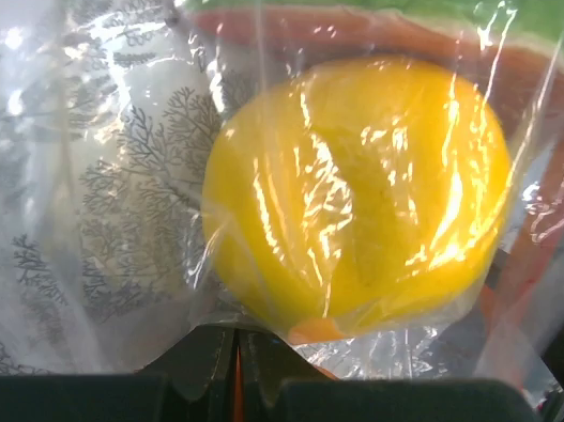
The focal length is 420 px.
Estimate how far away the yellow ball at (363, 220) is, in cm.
11.0
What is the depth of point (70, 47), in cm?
9.5
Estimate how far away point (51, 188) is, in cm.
10.7
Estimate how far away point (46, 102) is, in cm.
9.7
